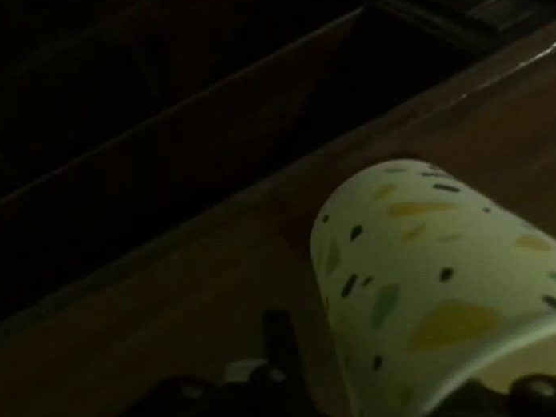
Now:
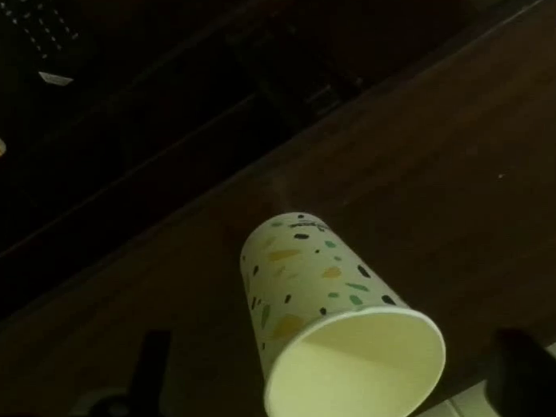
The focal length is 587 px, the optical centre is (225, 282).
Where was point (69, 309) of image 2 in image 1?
[107, 311]
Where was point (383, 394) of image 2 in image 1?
out of view
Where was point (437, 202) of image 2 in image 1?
out of view
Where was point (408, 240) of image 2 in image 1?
out of view
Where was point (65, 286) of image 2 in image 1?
[105, 274]
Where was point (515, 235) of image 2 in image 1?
out of view
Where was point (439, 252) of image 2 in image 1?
out of view
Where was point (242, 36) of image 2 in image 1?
out of view
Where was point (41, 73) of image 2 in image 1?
out of view
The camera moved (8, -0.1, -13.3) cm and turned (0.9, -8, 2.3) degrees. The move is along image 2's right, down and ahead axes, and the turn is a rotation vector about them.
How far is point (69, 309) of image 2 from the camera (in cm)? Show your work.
Match in image 1: (107, 311)
Lens distortion: small
With the camera's turn undone = (107, 311) rotated by (-0.9, 8, -2.3) degrees = (192, 323)
Disparity in x = 192 − 69 = 123 px
Pixels from centre = 192 − 225 = -33 px
Depth = (focal length × move right − pixels from centre × move ahead) / disparity = (587 × 8 − (-33) × (-13.3)) / 123 = (4696 − 438.9) / 123 = 4257.1 / 123 = 34.6 cm
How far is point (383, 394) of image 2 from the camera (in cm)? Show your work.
Match in image 1: out of view, so can't triangulate
Depth ≈ 30.3 cm
